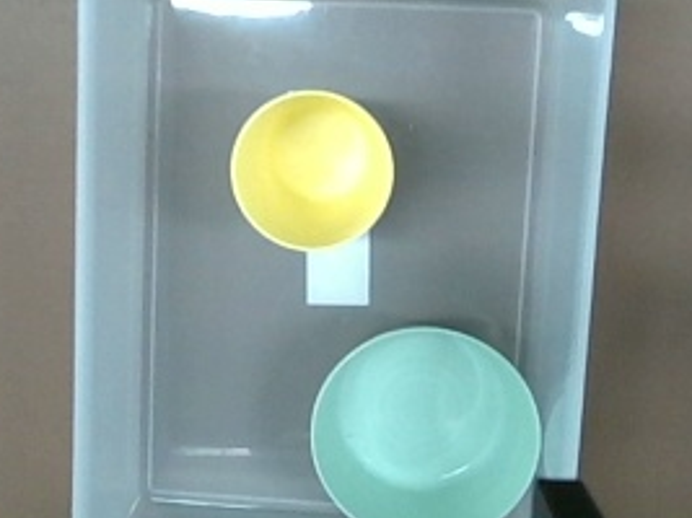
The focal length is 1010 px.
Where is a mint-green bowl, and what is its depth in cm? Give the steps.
Pixel: (423, 423)
Edges: (346, 358), (504, 515)
Size in the image = sqrt((504 - 346)^2 + (515 - 358)^2) = 223 px
Physical size: about 11.9 cm
Depth = focal length * physical size / size in the image = 1010 * 11.9 / 223 = 53.9 cm
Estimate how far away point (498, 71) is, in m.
0.55
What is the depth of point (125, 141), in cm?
53.0
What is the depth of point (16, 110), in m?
0.57
